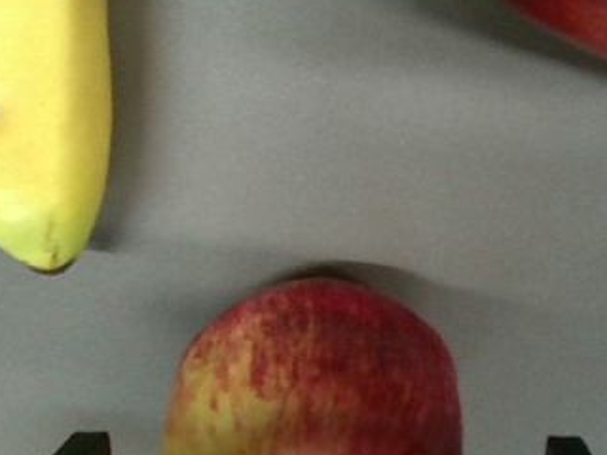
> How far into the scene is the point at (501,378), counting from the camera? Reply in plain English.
Along the camera's viewing axis, the point at (501,378) is 19.6 centimeters out.
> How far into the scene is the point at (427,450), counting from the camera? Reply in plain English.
Along the camera's viewing axis, the point at (427,450) is 13.8 centimeters out.
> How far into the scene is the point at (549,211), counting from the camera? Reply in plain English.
Along the camera's viewing axis, the point at (549,211) is 17.7 centimeters out.
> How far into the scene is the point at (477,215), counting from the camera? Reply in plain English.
Along the camera's viewing axis, the point at (477,215) is 18.0 centimeters out.
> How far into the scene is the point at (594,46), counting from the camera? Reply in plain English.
Along the camera's viewing axis, the point at (594,46) is 12.6 centimeters out.
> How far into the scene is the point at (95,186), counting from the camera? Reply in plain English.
Along the camera's viewing axis, the point at (95,186) is 16.8 centimeters out.
